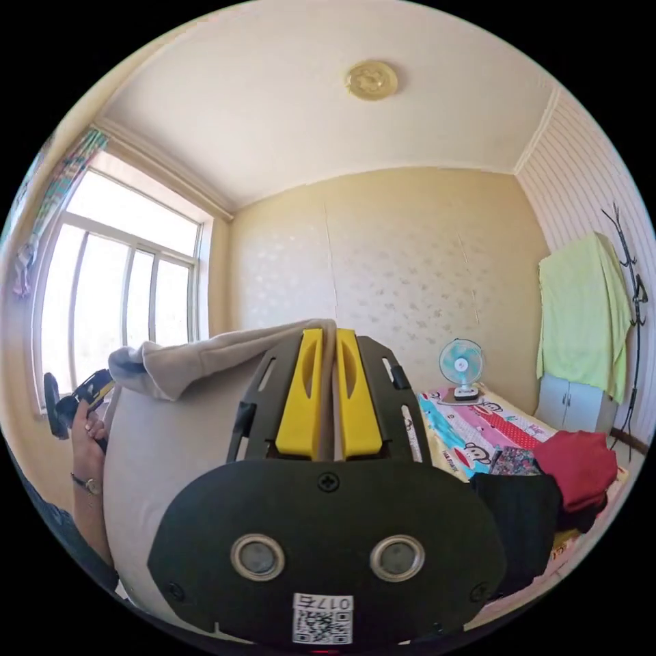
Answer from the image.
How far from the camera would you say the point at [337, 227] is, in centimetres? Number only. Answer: 227.5
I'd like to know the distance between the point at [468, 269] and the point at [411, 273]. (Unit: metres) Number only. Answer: 0.718
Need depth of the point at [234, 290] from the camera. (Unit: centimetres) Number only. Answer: 271.4
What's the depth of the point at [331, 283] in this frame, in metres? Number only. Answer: 2.276
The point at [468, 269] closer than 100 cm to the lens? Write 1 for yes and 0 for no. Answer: 0
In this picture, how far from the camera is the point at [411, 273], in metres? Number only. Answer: 2.028
